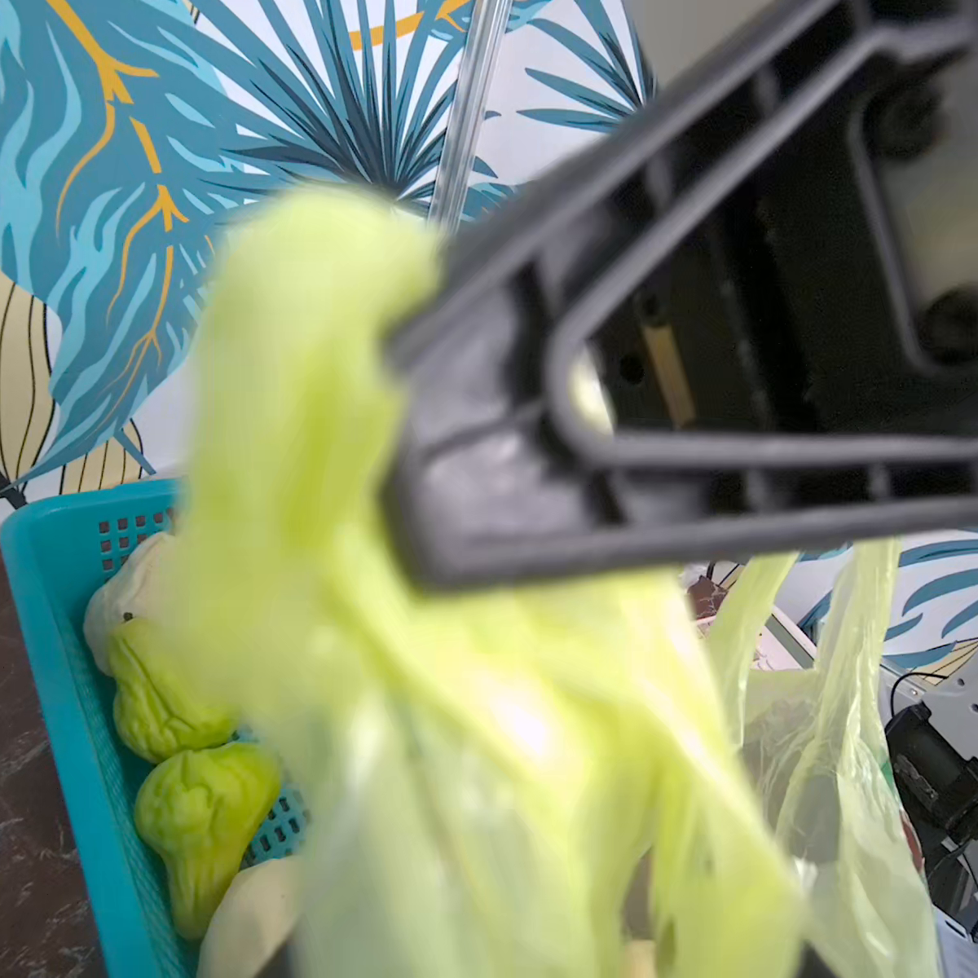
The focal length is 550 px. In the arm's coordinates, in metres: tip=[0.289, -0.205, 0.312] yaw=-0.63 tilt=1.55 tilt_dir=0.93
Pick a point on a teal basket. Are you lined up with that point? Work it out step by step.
Teal basket: at (70, 538)
Spot straight below the gripper: below the image
Offset right in the image ≈ -0.255 m
Offset up in the image ≈ 0.245 m
Image right, in the arm's axes = (cos(yaw), sin(yaw)) = (cos(-0.63), sin(-0.63)) = (0.808, -0.589)
Image up, in the arm's axes = (-sin(yaw), cos(yaw)) = (0.589, 0.808)
Move = offset right × image right + offset up × image up = -0.255 × (0.808, -0.589) + 0.245 × (0.589, 0.808) = (-0.062, 0.348) m
Target = tip + move = (0.289, -0.205) + (-0.062, 0.348) = (0.227, 0.143) m
Distance to move = √((-0.062)² + 0.348²) = 0.353 m
Lined up (within 0.02 m)? 0.353 ≥ 0.02, so no
